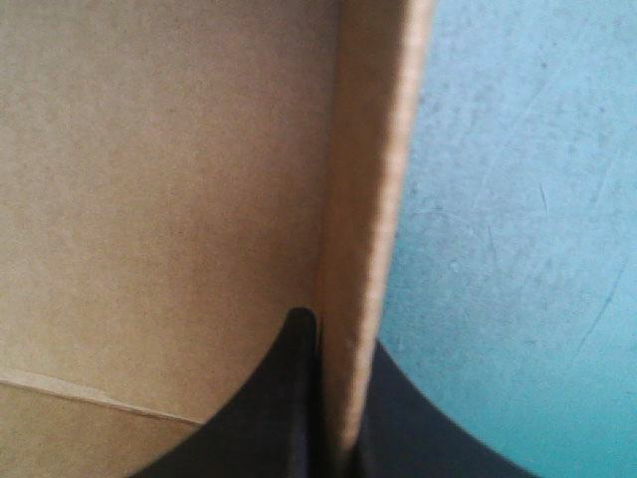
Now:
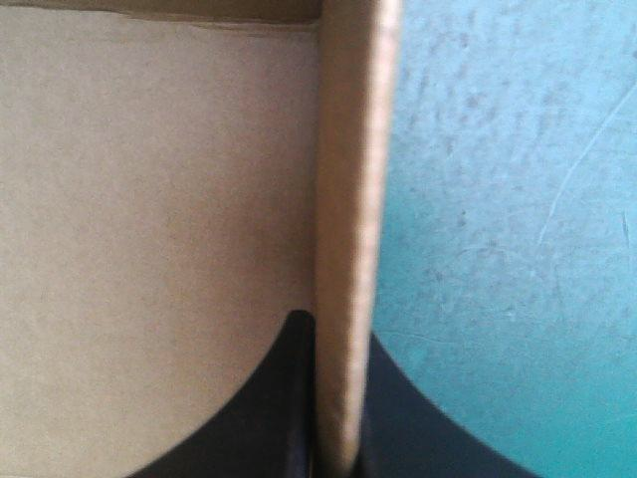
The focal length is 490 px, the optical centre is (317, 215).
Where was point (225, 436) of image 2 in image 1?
on the gripper
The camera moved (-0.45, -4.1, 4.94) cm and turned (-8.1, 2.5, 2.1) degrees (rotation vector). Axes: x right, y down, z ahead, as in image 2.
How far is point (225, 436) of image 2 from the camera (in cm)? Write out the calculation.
Match in image 1: it moves with the camera, so can't triangulate
Depth: about 6.9 cm
